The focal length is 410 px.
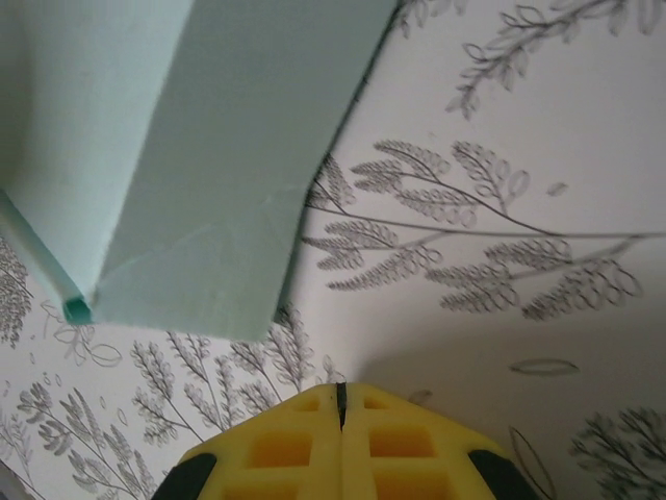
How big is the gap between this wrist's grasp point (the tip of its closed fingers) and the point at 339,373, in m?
0.008

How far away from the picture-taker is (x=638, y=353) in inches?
2.67

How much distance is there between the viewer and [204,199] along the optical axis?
8.4cm

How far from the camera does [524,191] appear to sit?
0.08 m

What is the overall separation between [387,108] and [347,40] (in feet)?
0.06

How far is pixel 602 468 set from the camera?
0.07 m

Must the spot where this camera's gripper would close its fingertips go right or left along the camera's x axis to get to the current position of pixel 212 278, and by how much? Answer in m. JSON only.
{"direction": "left", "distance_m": 0.030}

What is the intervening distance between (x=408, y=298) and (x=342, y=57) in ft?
0.18

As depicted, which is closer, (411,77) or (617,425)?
(617,425)

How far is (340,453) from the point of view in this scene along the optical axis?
63mm

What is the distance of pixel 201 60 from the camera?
0.07 metres

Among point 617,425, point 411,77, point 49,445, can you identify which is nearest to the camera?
point 617,425

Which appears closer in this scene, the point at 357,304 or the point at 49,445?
the point at 357,304

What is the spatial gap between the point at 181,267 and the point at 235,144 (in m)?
0.03

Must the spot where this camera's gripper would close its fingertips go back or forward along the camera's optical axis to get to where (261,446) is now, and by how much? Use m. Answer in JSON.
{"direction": "back", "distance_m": 0.024}

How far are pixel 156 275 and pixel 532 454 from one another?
8.3cm

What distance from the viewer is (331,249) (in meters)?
0.10

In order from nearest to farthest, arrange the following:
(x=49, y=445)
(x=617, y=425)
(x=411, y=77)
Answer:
(x=617, y=425) < (x=411, y=77) < (x=49, y=445)

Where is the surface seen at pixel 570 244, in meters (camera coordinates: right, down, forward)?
(0.043, -0.001, 0.073)

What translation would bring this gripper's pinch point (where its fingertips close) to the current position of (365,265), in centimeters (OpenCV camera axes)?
(0.6, -3.2, 0.2)

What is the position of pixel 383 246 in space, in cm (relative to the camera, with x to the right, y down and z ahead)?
(1.1, -0.1, 9.3)

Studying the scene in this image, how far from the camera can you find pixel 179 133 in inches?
2.94

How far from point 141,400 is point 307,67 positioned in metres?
0.12

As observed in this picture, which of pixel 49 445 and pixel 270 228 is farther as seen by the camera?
pixel 49 445

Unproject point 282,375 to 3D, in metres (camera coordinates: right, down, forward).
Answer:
(-0.014, 0.033, 0.107)

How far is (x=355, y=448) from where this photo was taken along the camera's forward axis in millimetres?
64

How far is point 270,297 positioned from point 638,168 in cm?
8.2
